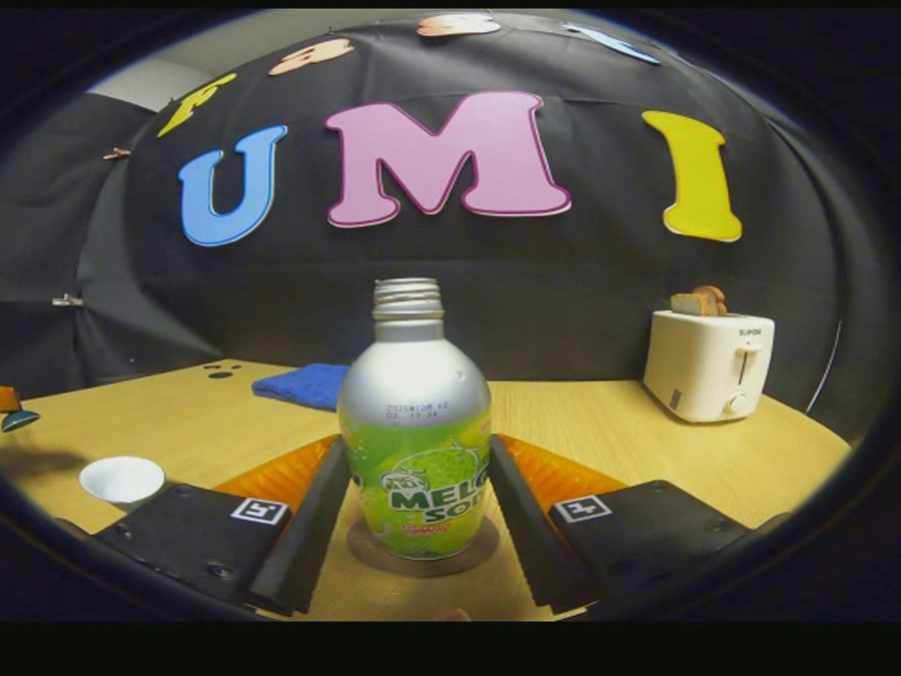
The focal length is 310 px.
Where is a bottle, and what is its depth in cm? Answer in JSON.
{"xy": [412, 407], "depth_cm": 10.5}
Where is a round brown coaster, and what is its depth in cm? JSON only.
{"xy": [368, 552], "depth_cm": 13.7}
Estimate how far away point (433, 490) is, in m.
0.108
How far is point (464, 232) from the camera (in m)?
0.418
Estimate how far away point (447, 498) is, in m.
0.111
